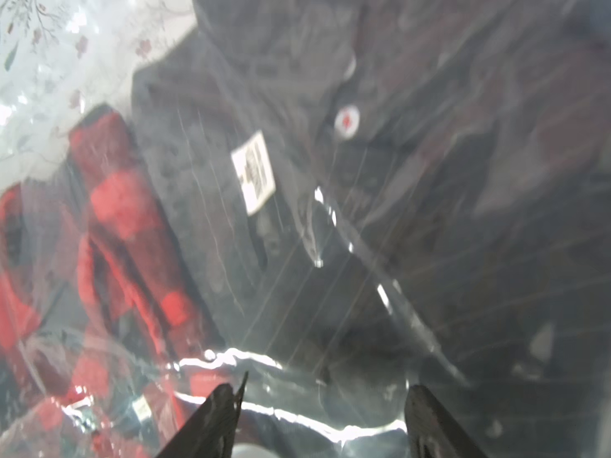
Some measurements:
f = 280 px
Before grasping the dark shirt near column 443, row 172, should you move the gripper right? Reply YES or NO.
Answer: YES
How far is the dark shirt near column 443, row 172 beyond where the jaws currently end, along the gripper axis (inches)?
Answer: 2.5 inches
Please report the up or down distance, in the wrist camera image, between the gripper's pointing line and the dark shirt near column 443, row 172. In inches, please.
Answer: 2.3 inches up
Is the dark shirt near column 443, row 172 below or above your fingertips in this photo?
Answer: above
